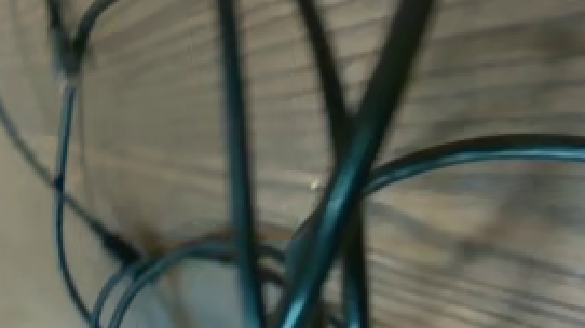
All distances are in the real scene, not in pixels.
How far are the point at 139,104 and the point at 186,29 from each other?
0.055 metres

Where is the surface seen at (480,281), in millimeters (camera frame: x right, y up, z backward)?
(46, -29, -190)

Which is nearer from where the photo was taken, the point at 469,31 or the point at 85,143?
the point at 469,31

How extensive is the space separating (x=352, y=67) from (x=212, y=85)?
65mm

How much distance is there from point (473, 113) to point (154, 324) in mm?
230

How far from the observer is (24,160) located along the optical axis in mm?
407

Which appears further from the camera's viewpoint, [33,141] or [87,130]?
[33,141]

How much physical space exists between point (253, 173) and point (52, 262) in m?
0.243

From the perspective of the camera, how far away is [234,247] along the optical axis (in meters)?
0.267

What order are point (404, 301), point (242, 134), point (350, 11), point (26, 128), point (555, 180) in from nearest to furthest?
point (555, 180)
point (350, 11)
point (404, 301)
point (242, 134)
point (26, 128)

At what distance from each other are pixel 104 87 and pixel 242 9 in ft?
0.354

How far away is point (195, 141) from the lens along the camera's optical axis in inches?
10.30

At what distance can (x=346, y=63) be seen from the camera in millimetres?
194

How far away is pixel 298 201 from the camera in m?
0.231

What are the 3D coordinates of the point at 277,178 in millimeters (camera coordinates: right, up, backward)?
(-6, -4, -235)

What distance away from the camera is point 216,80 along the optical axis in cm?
23.9

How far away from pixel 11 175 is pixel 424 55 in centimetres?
33.6

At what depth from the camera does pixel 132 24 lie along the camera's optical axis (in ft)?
0.866

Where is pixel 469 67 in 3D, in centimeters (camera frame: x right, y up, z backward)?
(4.0, 2.2, -16.8)

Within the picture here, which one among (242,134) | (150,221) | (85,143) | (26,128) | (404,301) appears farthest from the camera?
(26,128)

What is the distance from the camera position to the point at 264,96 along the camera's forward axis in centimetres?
22.4

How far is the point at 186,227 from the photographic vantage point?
0.291 metres

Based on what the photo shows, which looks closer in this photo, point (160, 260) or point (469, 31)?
point (469, 31)
